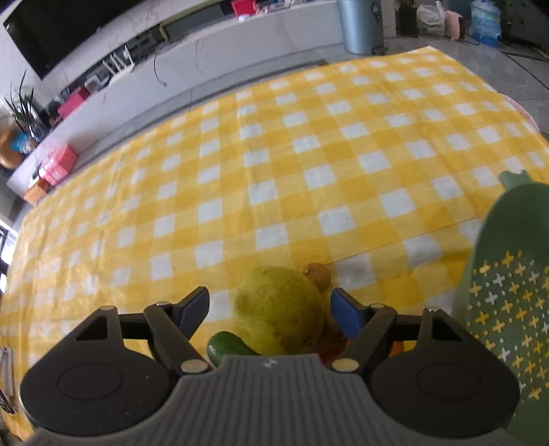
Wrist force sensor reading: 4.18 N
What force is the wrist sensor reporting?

4.18 N

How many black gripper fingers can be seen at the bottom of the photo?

There are two black gripper fingers.

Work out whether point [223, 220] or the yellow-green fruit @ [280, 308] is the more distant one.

point [223, 220]

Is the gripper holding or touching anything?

The yellow-green round fruit is between the gripper's fingers, but it isn't clear whether they are touching it.

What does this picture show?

A black gripper is over a table with a yellow and white checked cloth, with a yellow-green round fruit and some other small items near its jaws and a green polka-dot object at the right.

